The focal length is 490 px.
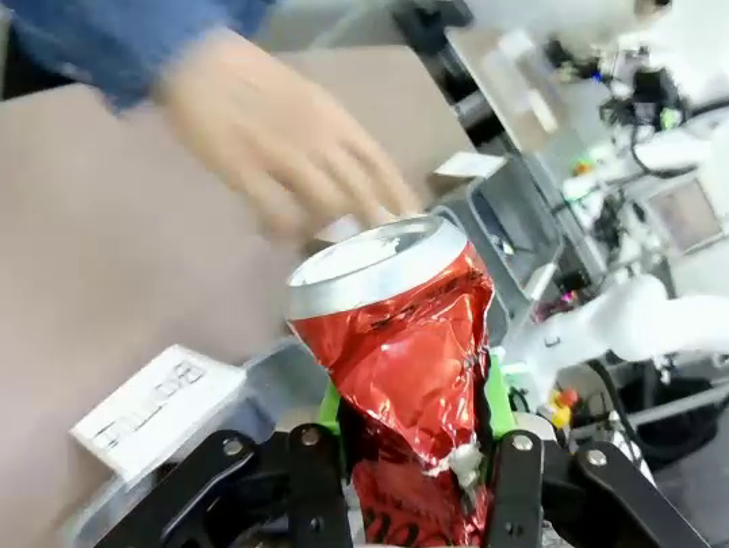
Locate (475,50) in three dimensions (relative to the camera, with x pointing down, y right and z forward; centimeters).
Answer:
(-96.8, 47.8, 194.3)

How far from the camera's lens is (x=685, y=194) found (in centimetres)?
244.2

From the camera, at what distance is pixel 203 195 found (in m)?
0.541

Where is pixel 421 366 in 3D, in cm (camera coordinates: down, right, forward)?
(2.1, 1.3, 10.8)

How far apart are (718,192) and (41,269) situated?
318.5cm

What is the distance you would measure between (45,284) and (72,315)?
0.039 metres

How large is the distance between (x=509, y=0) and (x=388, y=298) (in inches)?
126.27

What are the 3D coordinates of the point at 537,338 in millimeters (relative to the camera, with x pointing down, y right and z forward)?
(137, 362, 979)

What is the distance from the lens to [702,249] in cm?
256.1

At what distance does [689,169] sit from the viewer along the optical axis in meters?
1.572

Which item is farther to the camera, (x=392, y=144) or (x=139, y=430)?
(x=392, y=144)

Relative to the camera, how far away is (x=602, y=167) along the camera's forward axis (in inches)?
77.61

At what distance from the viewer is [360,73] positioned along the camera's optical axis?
861 millimetres

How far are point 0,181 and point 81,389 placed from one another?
21.4 centimetres

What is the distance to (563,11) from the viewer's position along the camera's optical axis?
2.513m

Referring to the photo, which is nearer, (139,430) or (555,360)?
(139,430)

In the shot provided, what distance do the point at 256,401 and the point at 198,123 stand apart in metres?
0.315

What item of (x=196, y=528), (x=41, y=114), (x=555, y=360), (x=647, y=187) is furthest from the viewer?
(x=647, y=187)

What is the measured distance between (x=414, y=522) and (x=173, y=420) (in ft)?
0.965

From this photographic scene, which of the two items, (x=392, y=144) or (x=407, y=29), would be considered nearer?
(x=392, y=144)

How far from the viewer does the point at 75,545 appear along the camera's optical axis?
0.296 metres

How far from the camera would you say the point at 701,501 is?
2.107 m

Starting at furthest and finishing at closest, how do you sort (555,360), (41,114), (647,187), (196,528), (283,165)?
(647,187) > (555,360) > (41,114) > (283,165) > (196,528)
